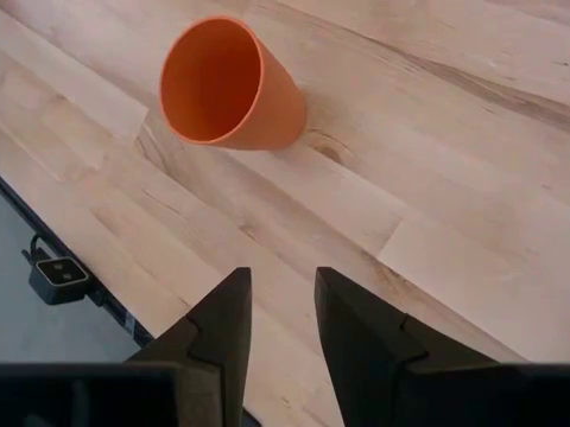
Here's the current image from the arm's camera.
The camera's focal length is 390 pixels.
1. The spot at x=214, y=380 — depth? (in centimetres) Round it.
approximately 5 cm
2. Of the two, the spot at x=225, y=192 and the spot at x=553, y=114, which one is farther back?
the spot at x=225, y=192
3. Which is closer to where the photo was taken from, the spot at x=267, y=179 or the spot at x=42, y=199?
the spot at x=267, y=179
4. Report the depth value at the spot at x=228, y=81. (in centimetres) Round it.
approximately 29 cm
